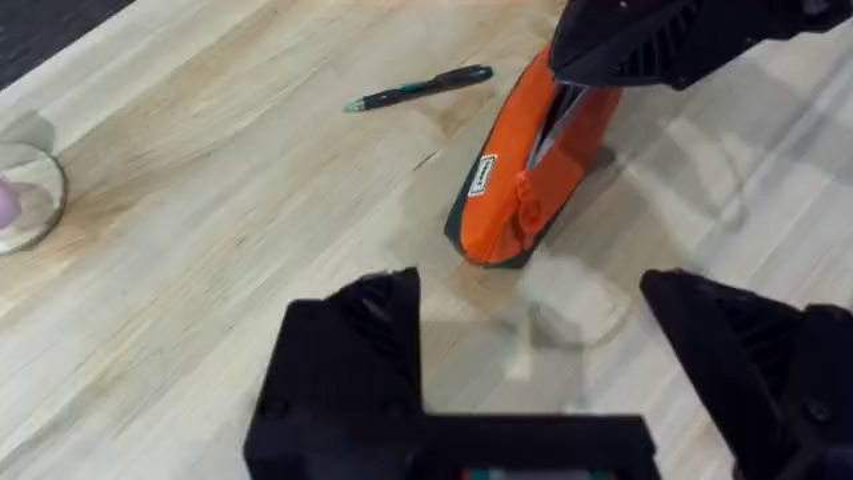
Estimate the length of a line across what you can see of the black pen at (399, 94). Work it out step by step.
Actual span ~ 14.7 cm
Endpoints: (344, 109), (492, 69)
Span in the image = sqrt((492 - 344)**2 + (109 - 69)**2) = 153 px
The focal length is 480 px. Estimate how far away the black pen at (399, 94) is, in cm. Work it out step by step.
Depth = focal length * actual span / span in the image = 480 * 14.7 / 153 = 46.1 cm
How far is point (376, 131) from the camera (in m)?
0.451
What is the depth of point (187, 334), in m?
0.394
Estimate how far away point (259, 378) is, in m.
0.388
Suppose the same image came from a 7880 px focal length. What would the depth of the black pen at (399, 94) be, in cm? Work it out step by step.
Depth = focal length * actual span / span in the image = 7880 * 14.7 / 153 = 757.1 cm
